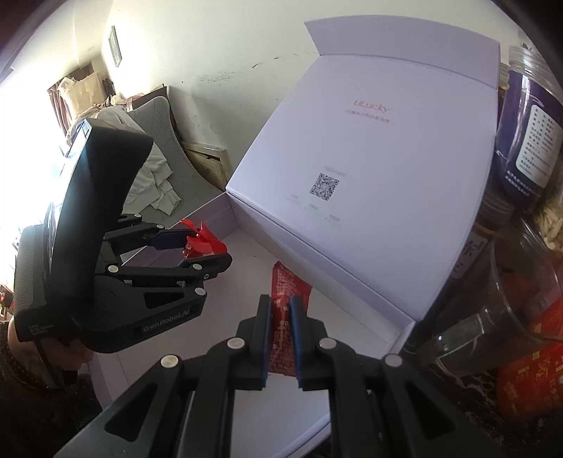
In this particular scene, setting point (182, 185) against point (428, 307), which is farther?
point (182, 185)

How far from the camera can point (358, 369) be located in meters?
0.058

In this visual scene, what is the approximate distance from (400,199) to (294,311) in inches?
3.96

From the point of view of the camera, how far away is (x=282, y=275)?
0.431 ft

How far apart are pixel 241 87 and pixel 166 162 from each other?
41.0 cm

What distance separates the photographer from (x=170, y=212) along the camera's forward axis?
2.345 feet

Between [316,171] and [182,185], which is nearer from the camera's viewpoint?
[316,171]

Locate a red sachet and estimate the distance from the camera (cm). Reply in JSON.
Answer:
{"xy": [287, 285], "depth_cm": 12.6}

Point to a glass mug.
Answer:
(493, 299)

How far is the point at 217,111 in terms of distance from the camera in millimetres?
580

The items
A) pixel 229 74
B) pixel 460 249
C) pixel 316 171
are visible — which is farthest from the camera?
pixel 229 74

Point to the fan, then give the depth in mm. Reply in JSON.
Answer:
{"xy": [202, 243], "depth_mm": 182}

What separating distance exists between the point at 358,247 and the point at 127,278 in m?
0.148

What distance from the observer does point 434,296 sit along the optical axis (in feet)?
0.346

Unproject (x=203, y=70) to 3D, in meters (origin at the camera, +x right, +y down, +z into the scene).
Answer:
(-0.238, -0.534, 0.482)

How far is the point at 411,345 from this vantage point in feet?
0.486

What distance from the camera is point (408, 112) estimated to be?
0.130 metres

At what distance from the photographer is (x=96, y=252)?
0.222ft

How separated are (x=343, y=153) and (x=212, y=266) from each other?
13.9 cm

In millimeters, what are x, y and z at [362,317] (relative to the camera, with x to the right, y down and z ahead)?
(67, 61, 161)
